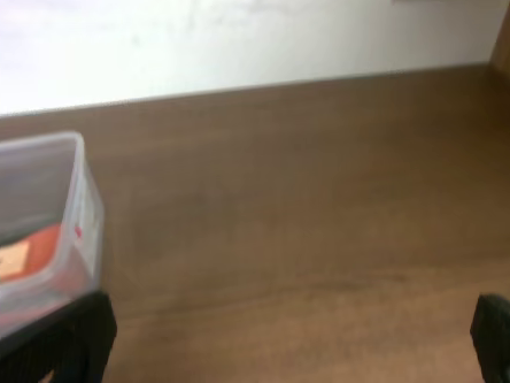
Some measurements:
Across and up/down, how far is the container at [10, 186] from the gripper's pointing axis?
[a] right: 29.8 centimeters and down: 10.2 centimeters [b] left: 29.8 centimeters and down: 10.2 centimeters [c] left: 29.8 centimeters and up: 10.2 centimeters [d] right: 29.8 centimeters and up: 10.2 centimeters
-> [b]
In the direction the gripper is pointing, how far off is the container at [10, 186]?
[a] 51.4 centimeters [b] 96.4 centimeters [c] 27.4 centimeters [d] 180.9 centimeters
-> [c]
